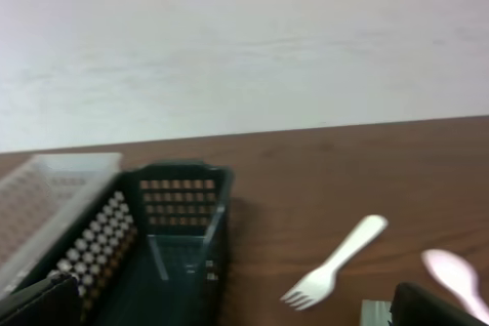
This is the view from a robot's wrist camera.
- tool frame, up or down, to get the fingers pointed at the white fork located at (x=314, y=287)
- down
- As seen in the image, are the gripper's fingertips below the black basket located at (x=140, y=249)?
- yes
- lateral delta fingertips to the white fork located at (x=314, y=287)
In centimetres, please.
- right 7.3 centimetres
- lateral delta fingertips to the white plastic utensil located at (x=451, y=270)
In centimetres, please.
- right 19.6 centimetres
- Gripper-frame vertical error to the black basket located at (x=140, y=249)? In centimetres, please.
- down 14.9 centimetres
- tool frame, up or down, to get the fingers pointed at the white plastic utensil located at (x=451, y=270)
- down
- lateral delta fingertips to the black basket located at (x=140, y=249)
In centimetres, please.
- left 10.3 centimetres
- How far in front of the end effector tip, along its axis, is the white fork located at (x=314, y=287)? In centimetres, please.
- roughly 16.3 centimetres
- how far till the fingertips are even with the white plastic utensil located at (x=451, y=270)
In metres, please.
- roughly 0.167 metres
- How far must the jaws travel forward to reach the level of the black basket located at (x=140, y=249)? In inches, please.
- roughly 9.1 inches
